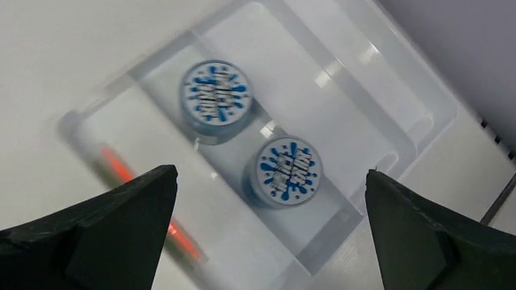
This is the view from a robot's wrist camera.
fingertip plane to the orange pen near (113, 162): 0.109 m
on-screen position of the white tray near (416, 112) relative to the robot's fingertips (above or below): above
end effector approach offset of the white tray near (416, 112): 0.220 m
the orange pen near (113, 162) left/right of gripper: left
